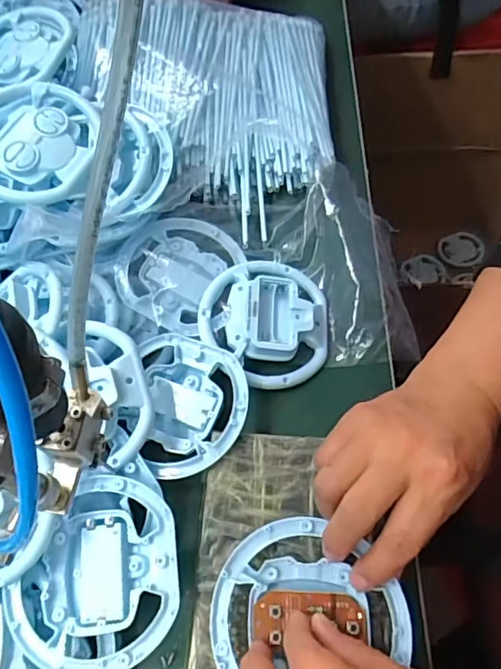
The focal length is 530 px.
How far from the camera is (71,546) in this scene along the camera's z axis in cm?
32.6

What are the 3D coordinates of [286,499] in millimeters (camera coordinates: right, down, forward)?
(23, 105, 345)

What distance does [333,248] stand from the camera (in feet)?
1.44

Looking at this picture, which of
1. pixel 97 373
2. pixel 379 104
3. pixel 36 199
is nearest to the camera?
pixel 97 373

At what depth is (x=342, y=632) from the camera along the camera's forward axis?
29.0 cm

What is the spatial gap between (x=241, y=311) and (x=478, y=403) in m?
0.17

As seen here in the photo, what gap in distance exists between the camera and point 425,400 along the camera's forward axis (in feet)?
1.05

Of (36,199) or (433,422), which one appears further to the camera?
(36,199)

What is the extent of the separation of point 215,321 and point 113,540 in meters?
0.17

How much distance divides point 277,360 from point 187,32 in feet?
1.06

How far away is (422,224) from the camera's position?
1403mm

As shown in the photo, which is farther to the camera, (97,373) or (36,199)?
(36,199)

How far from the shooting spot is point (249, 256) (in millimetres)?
437

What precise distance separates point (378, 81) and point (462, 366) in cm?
84.6

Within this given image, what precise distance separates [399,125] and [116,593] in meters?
1.06

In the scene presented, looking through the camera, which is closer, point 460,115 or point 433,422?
point 433,422

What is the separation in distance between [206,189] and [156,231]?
63 millimetres

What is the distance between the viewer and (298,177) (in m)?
0.48

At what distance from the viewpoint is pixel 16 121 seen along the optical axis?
386 millimetres

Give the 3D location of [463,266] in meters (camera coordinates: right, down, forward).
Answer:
(0.533, -0.173, 1.355)

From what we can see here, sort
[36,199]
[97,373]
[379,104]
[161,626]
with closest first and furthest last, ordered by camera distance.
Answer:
1. [161,626]
2. [97,373]
3. [36,199]
4. [379,104]

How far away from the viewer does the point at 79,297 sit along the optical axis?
0.23m

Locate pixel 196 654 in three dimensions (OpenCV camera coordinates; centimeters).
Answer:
(-3.2, 18.2, 30.8)
